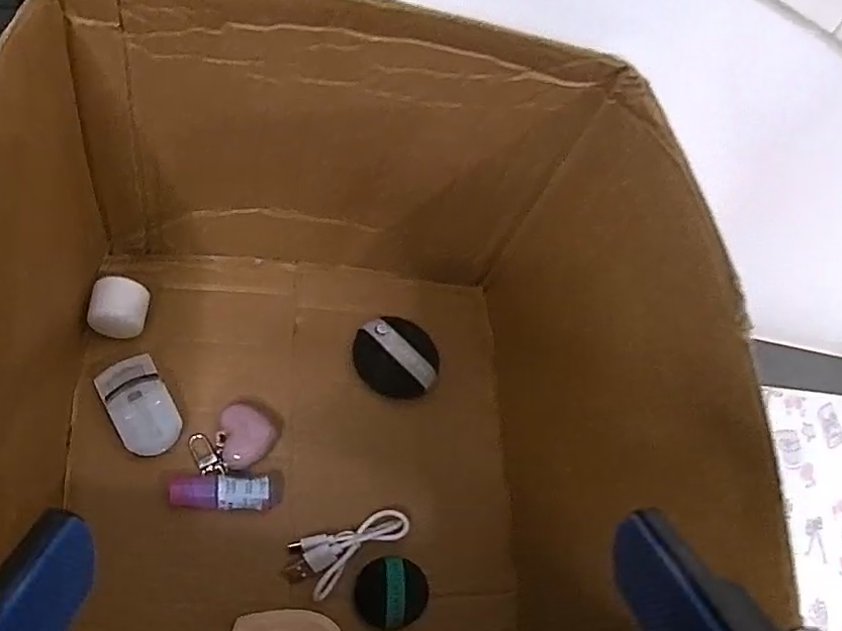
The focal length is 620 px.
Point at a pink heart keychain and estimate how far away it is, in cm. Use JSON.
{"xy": [252, 435], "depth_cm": 33.8}
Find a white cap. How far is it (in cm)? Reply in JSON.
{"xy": [118, 307], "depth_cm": 34.1}
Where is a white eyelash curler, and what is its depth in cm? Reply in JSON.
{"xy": [138, 418], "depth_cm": 33.0}
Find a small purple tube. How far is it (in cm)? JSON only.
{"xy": [226, 491], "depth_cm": 32.1}
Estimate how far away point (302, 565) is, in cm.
32.0
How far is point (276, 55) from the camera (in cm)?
26.7
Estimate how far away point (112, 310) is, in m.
0.340
